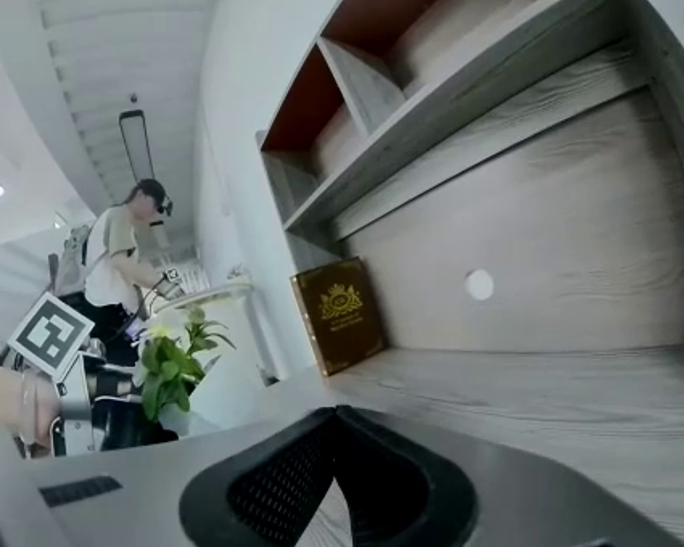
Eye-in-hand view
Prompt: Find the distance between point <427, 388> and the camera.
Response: The depth is 31.7 cm.

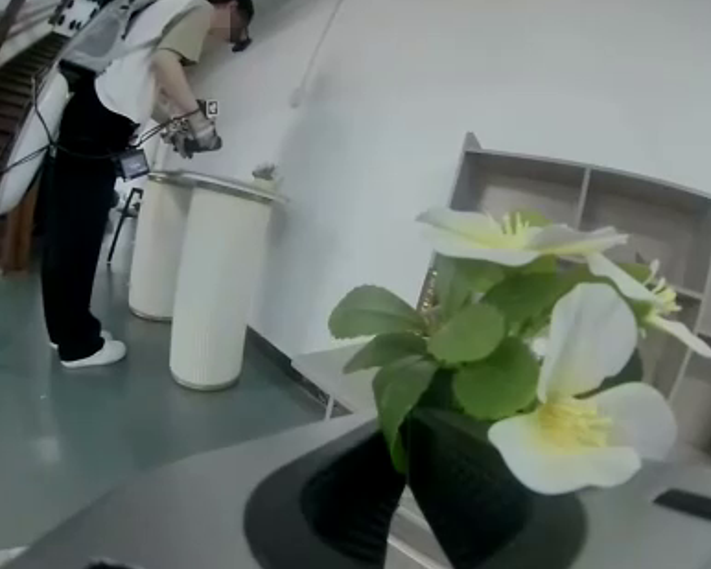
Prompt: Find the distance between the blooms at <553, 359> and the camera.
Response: The depth is 7.1 cm.

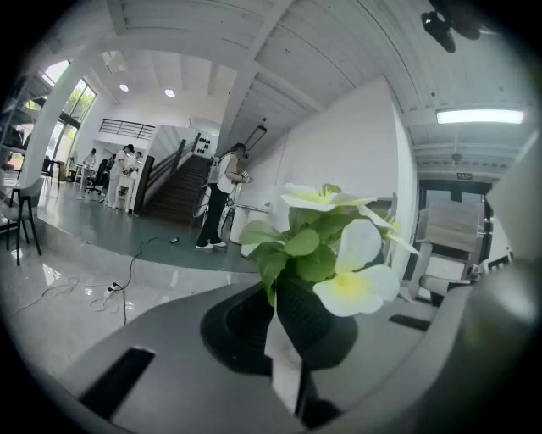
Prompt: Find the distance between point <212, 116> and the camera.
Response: The depth is 391.5 cm.

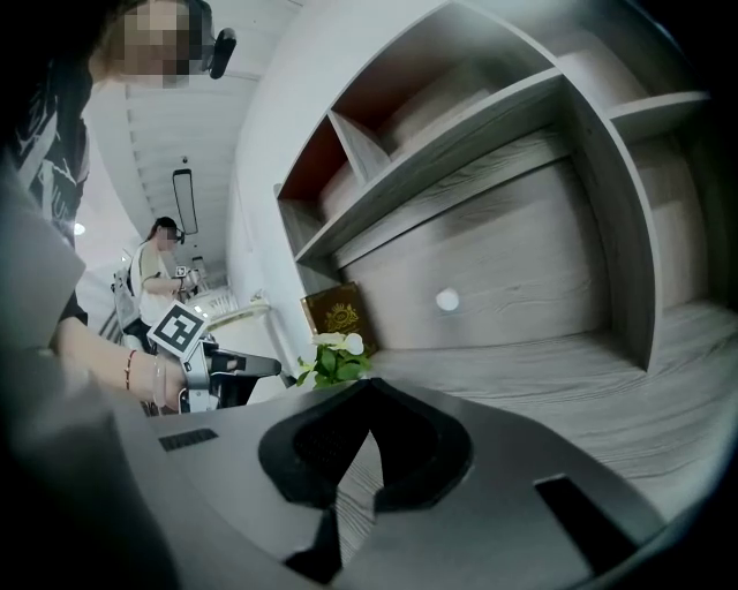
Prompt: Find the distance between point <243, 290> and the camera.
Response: The depth is 203.3 cm.

